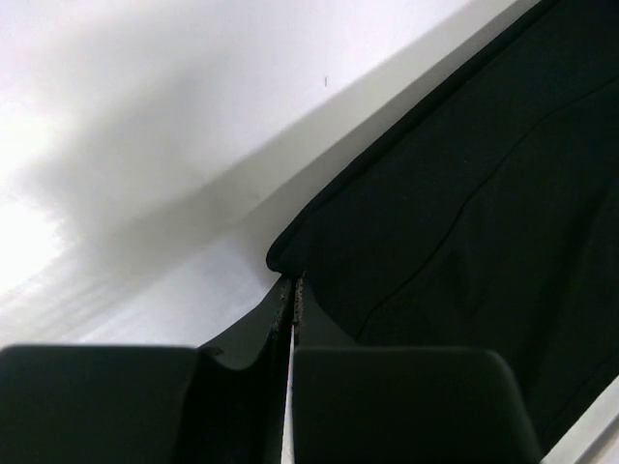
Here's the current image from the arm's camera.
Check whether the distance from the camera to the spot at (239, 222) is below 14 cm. Nope
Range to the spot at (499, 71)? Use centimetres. Depth: 21.3 cm.
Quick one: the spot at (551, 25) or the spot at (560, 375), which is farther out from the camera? That would be the spot at (560, 375).
